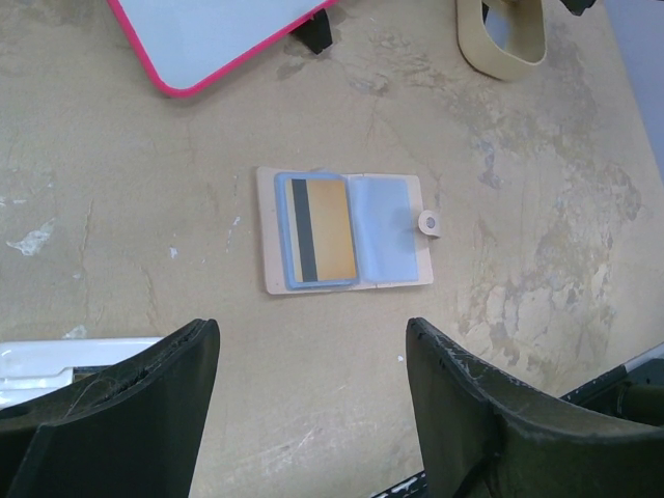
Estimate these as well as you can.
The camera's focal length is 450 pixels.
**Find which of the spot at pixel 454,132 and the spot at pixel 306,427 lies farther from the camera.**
spot at pixel 454,132

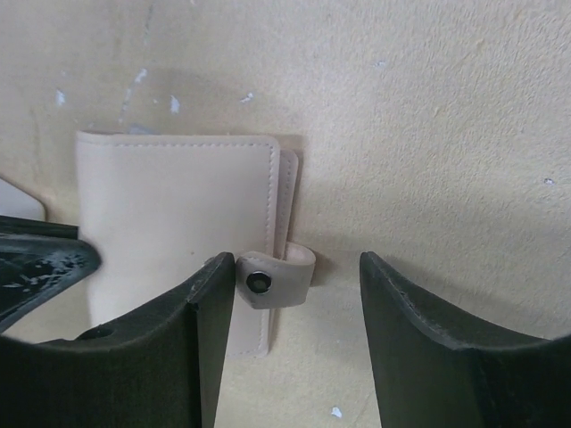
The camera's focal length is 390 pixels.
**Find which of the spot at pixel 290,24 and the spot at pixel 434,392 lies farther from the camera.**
spot at pixel 290,24

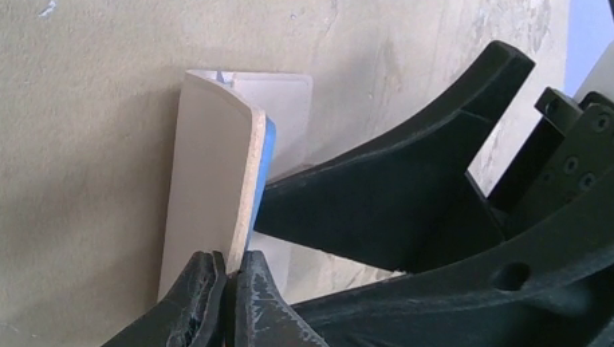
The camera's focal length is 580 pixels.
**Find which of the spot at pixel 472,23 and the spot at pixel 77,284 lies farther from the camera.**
spot at pixel 472,23

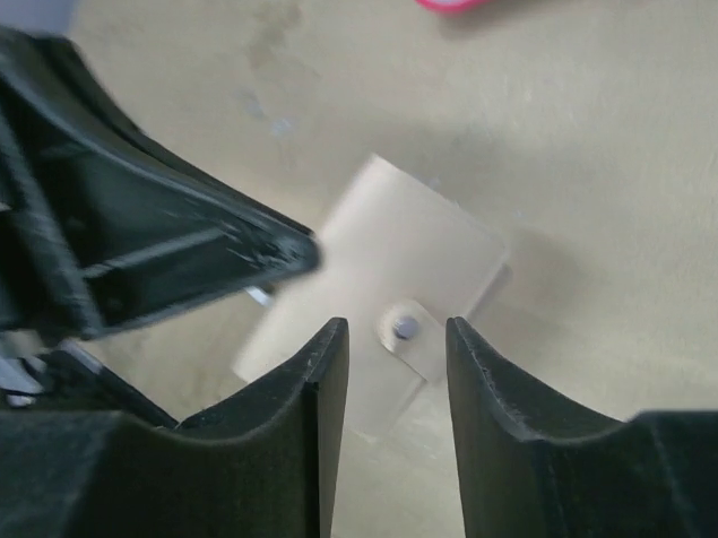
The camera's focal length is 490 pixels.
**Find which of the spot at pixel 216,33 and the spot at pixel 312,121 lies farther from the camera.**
spot at pixel 216,33

